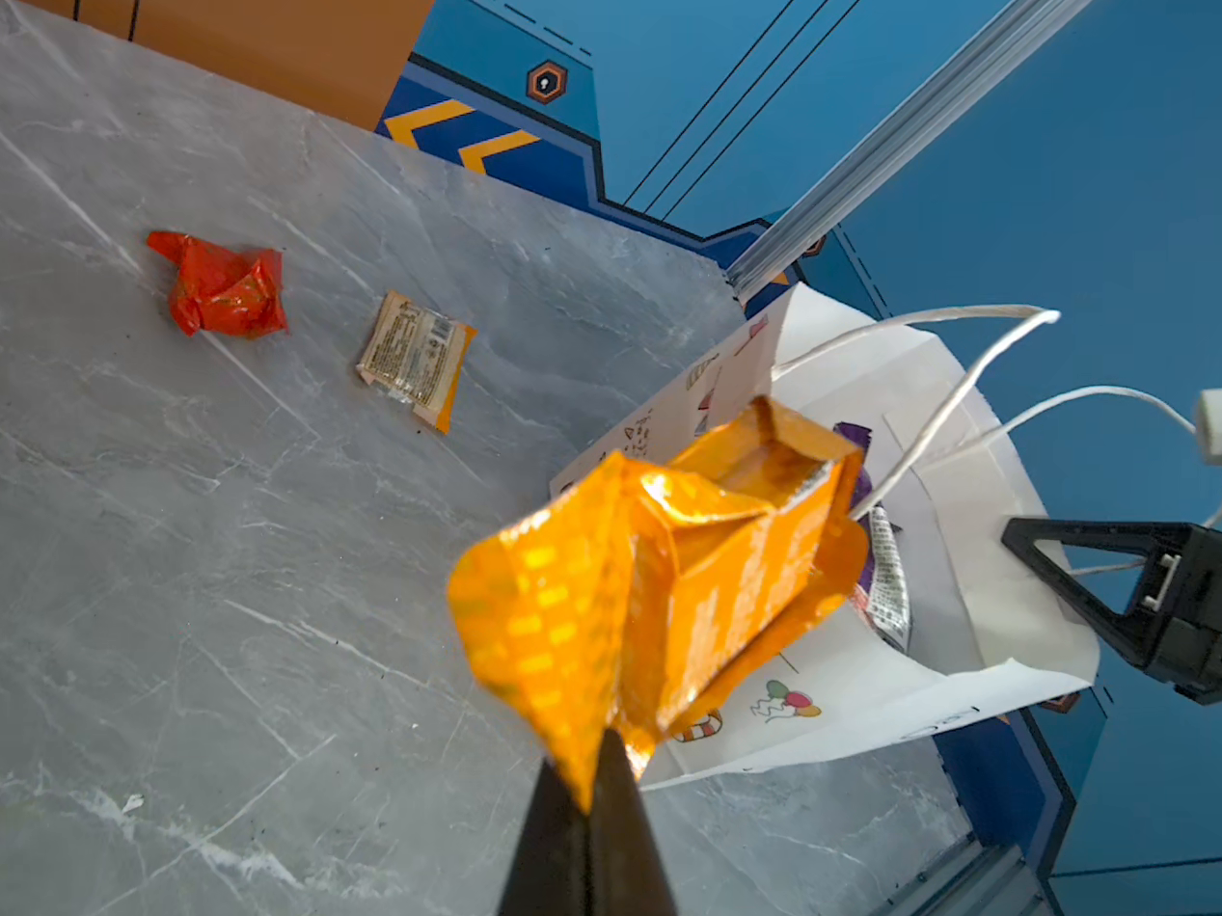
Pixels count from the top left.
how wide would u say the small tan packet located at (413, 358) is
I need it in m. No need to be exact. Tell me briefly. Probably around 0.07 m.
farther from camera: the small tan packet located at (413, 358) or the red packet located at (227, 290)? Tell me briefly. I'd go with the small tan packet.
